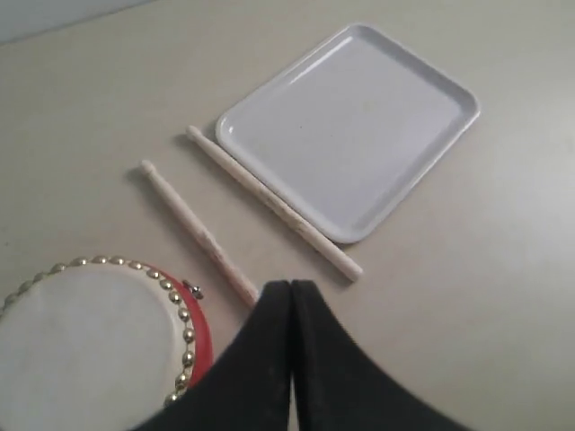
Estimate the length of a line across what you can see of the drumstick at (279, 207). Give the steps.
Actual size ≈ 22.6 cm
Edge pixels: (187, 127), (359, 276)
Apparent size = √((359 - 187)² + (276 - 127)²) = 228 px
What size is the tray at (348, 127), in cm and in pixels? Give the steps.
Actual size ≈ 19.7 cm
Edge pixels: (288, 67), (415, 183)
Apparent size = √((415 - 288)² + (183 - 67)²) = 172 px
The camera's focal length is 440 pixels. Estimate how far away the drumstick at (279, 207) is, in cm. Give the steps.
Distance = focal length × actual size / apparent size = 440 × 22.6 / 228 = 43.6 cm
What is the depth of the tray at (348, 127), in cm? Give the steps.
Distance = focal length × actual size / apparent size = 440 × 19.7 / 172 = 50.4 cm
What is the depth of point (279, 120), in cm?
47.7
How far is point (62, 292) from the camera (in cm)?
26.5
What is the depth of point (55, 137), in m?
0.44
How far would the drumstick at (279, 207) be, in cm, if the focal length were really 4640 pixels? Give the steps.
Distance = focal length × actual size / apparent size = 4640 × 22.6 / 228 = 459.9 cm
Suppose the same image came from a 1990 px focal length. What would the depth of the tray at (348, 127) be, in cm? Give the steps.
Distance = focal length × actual size / apparent size = 1990 × 19.7 / 172 = 227.9 cm
